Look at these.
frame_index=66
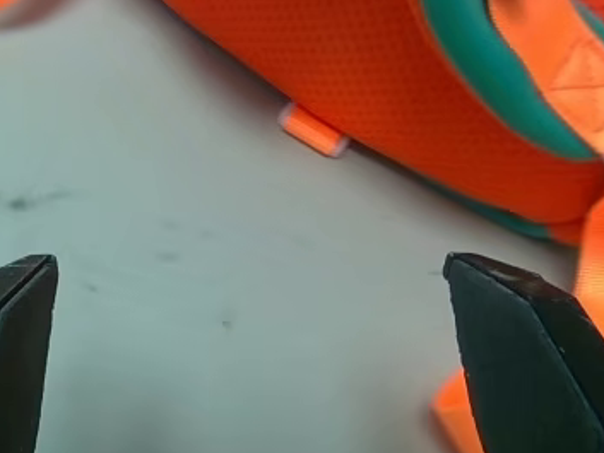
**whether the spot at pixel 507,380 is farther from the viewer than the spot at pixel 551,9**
No.

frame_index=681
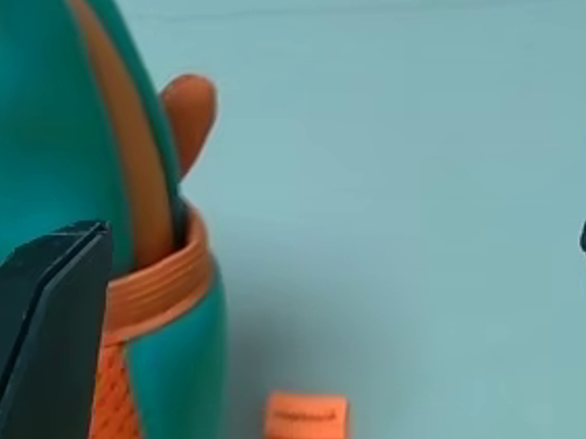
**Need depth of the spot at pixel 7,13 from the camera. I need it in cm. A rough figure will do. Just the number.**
13

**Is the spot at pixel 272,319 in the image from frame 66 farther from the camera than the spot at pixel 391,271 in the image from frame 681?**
No.

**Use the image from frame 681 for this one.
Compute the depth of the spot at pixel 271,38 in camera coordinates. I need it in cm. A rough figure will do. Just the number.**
49

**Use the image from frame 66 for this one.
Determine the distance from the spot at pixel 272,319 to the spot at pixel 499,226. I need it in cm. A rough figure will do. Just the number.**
10

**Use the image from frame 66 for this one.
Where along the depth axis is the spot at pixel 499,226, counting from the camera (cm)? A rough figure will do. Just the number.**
26

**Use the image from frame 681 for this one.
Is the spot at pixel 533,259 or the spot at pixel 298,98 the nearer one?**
spot at pixel 533,259

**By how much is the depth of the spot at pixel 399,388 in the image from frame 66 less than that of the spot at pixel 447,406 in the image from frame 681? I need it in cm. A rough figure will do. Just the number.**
7

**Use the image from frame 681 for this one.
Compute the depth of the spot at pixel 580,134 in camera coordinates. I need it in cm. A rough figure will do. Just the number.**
40

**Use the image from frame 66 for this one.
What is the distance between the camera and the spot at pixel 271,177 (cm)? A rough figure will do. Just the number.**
24

